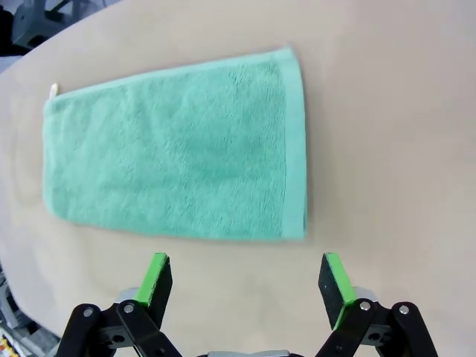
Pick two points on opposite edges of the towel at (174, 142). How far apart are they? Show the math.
Physical size ≈ 17.1 cm
Edges: (174, 68), (174, 236)
Apparent size = 236 − 68 = 168 px
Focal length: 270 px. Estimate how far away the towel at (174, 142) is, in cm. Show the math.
Distance from the camera = focal length × physical size / apparent size = 270 × 17.1 / 168 = 27.5 cm
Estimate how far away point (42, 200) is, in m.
0.366
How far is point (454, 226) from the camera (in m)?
0.200
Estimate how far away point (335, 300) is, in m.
0.107
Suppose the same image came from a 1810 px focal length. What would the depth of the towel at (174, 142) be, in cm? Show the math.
Distance from the camera = focal length × physical size / apparent size = 1810 × 17.1 / 168 = 184.2 cm
